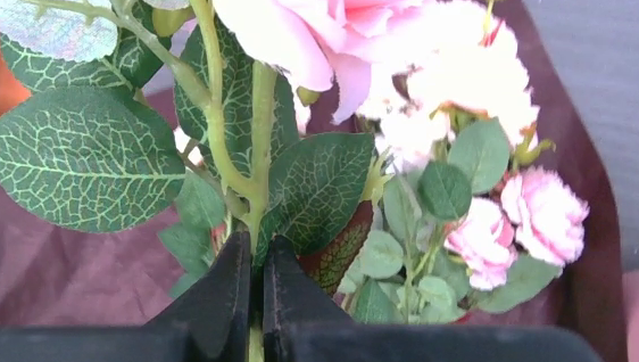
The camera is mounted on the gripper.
From where the picture was taken, the point at x=408, y=139 is about 36.1 cm away.
The point at x=604, y=7 is farther from the camera than the point at x=429, y=281 by 6.8 cm.
Measured from the camera, the point at x=396, y=294 is 36.1 cm away.
The vector from the point at x=604, y=7 to the point at x=396, y=294 has a length of 27.5 cm.
The distance between the lens and the point at x=569, y=189 is 37.6 cm.
When the point at x=218, y=312 and the point at x=193, y=241 are compared by camera distance, the farther is the point at x=193, y=241.
